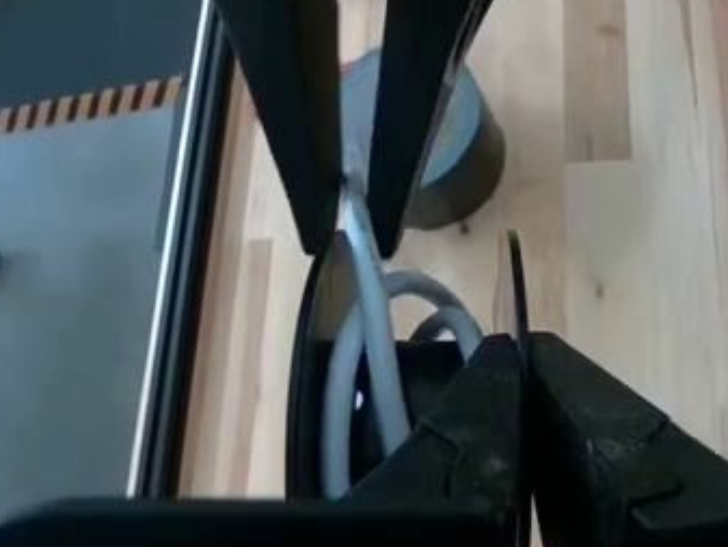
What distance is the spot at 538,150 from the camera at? About 47.1 cm.
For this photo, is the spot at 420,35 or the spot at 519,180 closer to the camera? The spot at 420,35.
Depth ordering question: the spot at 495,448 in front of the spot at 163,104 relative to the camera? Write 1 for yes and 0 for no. 1
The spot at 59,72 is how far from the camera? About 187.0 cm.
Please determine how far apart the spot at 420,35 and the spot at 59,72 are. About 197.3 cm.
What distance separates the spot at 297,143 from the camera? About 12.9 cm.
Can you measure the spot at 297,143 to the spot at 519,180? About 36.5 cm.
